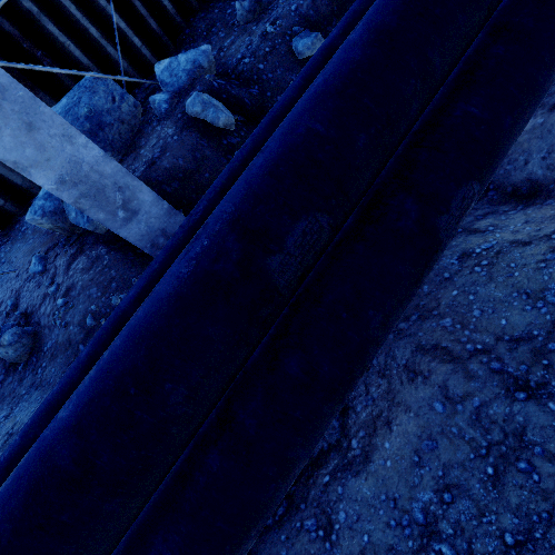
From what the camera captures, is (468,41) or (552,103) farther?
(552,103)

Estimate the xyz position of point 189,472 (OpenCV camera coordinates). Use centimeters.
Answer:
(-50, 113, 211)

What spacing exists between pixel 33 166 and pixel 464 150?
3507 mm

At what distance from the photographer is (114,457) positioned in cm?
175

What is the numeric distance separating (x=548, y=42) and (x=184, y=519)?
12.4 ft

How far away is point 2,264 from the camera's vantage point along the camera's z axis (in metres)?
6.35

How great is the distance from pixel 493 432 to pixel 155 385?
87.3 inches

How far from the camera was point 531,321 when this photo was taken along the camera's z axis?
266 cm

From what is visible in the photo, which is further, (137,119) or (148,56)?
(148,56)

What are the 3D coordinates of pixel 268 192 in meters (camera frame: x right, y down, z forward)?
(-0.04, -0.45, 1.89)

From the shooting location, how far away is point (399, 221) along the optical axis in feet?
7.12

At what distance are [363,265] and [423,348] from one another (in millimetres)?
1188

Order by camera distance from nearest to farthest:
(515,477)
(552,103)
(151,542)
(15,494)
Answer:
1. (15,494)
2. (151,542)
3. (515,477)
4. (552,103)

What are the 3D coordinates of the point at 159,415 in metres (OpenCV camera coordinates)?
(-0.57, 0.68, 1.79)

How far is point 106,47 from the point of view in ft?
22.8

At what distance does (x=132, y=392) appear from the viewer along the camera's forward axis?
178 centimetres

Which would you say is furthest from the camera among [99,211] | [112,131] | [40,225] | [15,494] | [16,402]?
[112,131]

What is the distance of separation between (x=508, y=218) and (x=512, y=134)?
1.78 m

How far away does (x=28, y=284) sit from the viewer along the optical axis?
5677 mm

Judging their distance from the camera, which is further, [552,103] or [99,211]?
[552,103]

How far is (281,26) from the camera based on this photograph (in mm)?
6077

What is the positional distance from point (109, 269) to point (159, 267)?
214cm

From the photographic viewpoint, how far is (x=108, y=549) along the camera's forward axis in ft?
6.23
